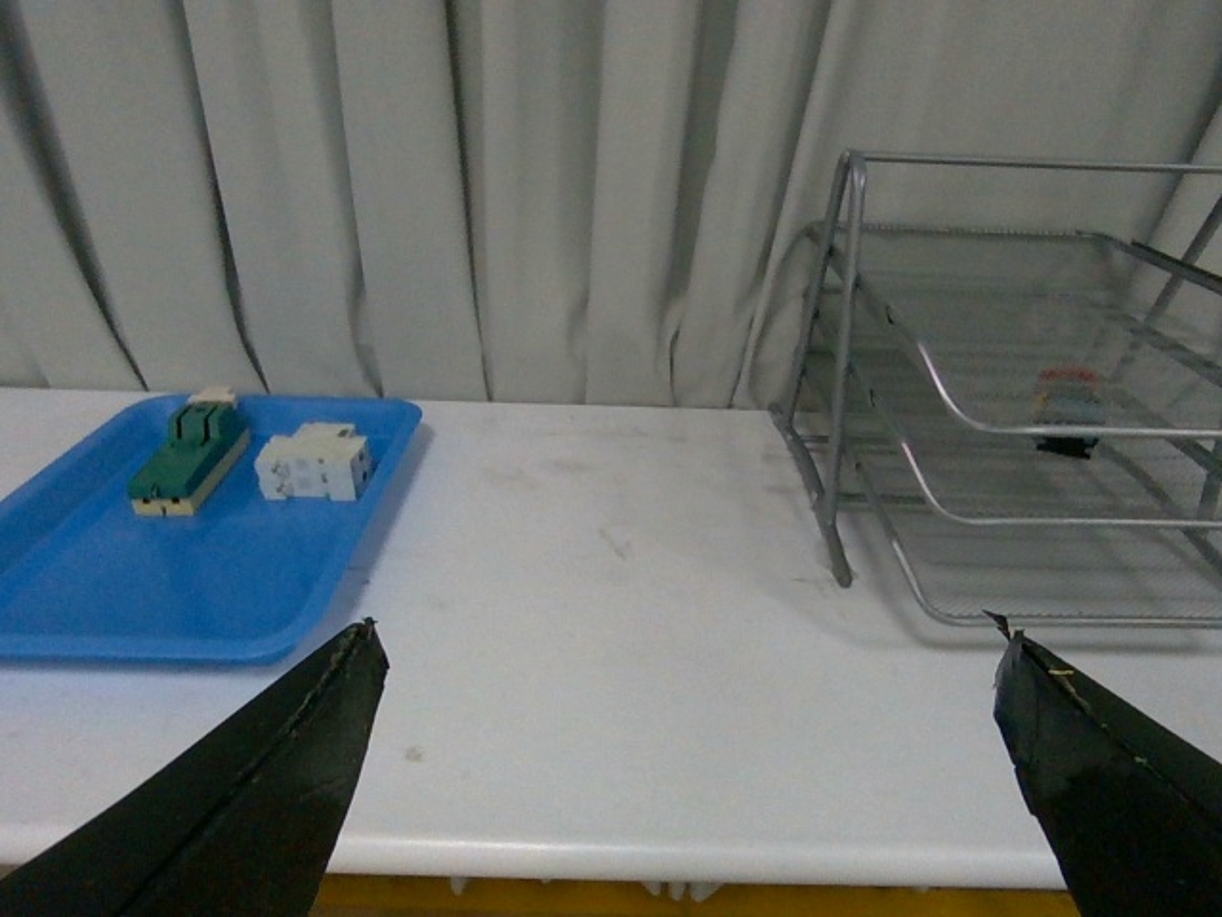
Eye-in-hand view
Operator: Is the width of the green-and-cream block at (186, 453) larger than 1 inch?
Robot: Yes
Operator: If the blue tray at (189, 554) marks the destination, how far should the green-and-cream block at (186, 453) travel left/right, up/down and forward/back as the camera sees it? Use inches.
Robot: Right by 1.2 inches / down by 2.8 inches / back by 2.0 inches
